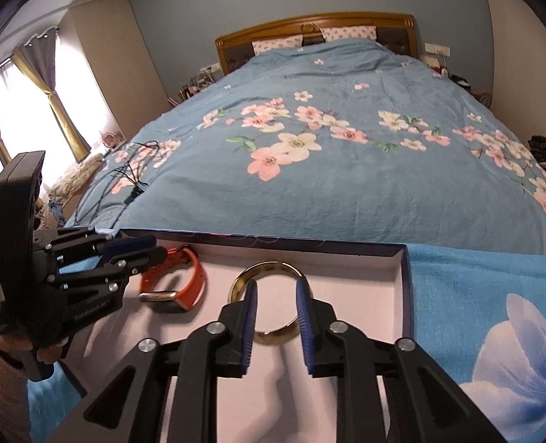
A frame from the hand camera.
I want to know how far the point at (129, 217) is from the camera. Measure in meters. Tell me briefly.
From the viewpoint of this photo, the point at (129, 217) is 0.434 m away.
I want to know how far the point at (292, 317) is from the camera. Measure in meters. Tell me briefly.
From the viewpoint of this photo, the point at (292, 317) is 0.148 m away.
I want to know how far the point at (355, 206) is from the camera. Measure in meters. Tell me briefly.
From the viewpoint of this photo, the point at (355, 206) is 0.305 m away.
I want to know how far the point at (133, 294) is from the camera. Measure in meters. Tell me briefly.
From the viewpoint of this photo, the point at (133, 294) is 0.196 m away.
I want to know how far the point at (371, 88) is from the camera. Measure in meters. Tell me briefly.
From the viewpoint of this photo, the point at (371, 88) is 0.708 m away.
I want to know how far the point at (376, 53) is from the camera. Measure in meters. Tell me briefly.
From the viewpoint of this photo, the point at (376, 53) is 1.068 m away.
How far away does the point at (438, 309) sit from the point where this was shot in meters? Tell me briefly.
The camera sees the point at (438, 309) at a depth of 0.116 m.
